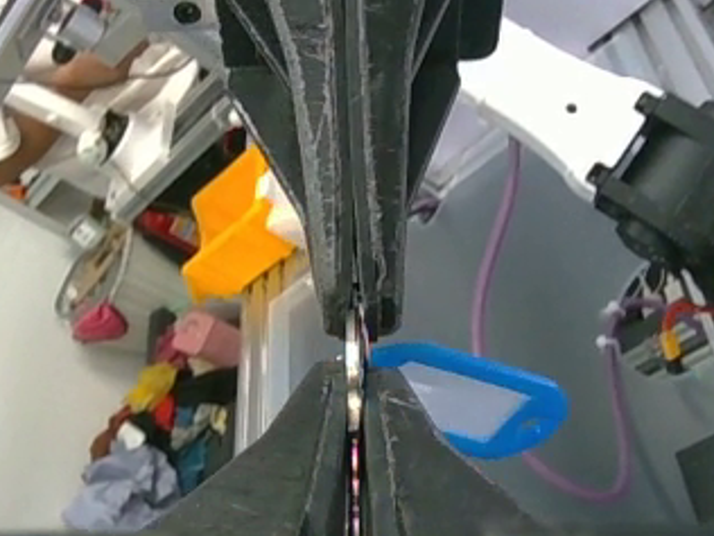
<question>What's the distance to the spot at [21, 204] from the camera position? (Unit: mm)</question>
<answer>Around 2922 mm</answer>
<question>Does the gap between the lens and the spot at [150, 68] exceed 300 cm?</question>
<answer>No</answer>
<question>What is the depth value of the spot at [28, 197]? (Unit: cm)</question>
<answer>Around 291.0 cm</answer>
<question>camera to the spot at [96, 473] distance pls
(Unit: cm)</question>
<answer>Around 244.8 cm</answer>
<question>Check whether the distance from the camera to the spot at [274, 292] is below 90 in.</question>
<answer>Yes</answer>
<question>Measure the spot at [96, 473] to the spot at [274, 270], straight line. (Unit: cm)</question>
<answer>Around 164.2 cm</answer>
